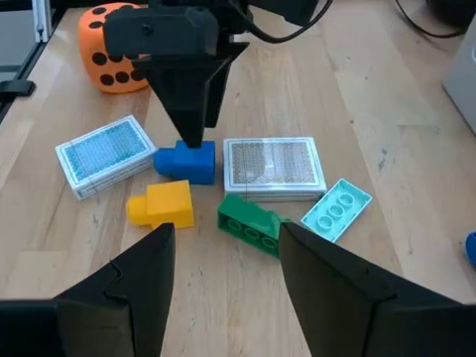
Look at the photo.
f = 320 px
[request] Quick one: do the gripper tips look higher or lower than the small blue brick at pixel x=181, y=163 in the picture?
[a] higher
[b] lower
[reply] [b]
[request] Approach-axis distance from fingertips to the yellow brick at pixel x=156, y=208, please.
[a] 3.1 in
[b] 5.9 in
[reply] [b]
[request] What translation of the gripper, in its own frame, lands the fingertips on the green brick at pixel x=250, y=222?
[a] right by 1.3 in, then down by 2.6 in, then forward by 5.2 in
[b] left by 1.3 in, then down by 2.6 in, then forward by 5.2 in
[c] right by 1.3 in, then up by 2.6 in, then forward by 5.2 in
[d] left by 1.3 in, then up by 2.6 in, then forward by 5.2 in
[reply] [a]
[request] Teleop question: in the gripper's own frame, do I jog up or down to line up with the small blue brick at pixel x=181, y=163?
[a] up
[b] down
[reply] [b]
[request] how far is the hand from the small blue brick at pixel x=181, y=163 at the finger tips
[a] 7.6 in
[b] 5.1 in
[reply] [a]
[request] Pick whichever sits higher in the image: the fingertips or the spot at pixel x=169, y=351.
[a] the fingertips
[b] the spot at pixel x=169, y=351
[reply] [a]
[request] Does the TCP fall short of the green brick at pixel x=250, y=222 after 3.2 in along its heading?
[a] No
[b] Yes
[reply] [b]
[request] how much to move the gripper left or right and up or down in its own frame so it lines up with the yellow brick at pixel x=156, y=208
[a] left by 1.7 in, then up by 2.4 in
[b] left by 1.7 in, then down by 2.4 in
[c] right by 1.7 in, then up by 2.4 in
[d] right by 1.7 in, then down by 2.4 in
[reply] [b]
